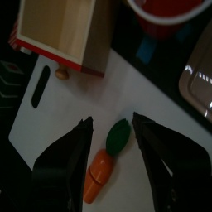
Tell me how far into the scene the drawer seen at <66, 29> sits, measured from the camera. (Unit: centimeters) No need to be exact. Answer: 23 cm.
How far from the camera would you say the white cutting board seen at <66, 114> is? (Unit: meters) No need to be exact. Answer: 0.25 m.
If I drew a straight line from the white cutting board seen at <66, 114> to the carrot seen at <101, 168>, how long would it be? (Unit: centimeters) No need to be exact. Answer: 10 cm.
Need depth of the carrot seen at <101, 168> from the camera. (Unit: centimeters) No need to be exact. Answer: 21 cm.
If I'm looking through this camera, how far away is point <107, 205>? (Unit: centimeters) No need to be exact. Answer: 24 cm.
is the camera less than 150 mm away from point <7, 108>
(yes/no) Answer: No.
